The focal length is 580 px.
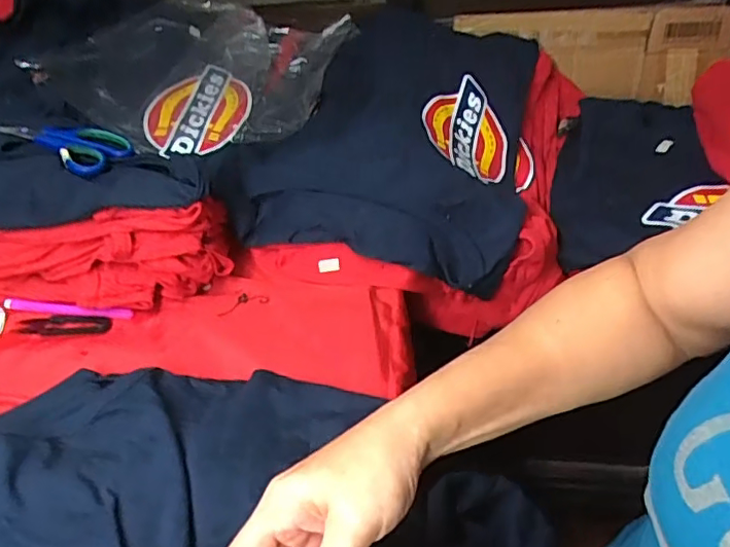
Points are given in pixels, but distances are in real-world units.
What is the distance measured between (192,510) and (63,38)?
2.052 ft

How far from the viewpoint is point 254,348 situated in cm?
54.4

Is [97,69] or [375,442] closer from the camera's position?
[375,442]

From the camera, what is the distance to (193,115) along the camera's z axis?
749 millimetres

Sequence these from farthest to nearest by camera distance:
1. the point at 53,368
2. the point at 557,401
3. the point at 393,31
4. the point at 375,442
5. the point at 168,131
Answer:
1. the point at 393,31
2. the point at 168,131
3. the point at 53,368
4. the point at 557,401
5. the point at 375,442

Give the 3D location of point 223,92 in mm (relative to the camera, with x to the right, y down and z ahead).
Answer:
(-188, -242, 775)

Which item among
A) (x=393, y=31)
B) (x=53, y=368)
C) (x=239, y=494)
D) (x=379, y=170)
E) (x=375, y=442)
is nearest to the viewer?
(x=375, y=442)

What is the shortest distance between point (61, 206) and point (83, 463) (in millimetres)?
255

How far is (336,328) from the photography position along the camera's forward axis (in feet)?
1.89

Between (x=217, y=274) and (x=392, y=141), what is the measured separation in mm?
271

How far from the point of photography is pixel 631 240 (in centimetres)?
74.1

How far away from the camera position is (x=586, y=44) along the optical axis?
0.99 metres

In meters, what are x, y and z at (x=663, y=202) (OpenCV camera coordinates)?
(0.382, -0.092, 0.749)

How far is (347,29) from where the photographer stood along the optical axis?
85.0 cm

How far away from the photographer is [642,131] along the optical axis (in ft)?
2.84

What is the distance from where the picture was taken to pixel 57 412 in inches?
18.44

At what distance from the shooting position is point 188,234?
56.8 centimetres

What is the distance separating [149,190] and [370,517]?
1.286 feet

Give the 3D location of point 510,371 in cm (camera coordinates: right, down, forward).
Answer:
(8.8, 6.0, 35.4)

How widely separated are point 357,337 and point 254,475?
180mm

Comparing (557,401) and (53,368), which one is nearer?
(557,401)

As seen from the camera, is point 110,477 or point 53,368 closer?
point 110,477

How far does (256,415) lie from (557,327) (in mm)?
246
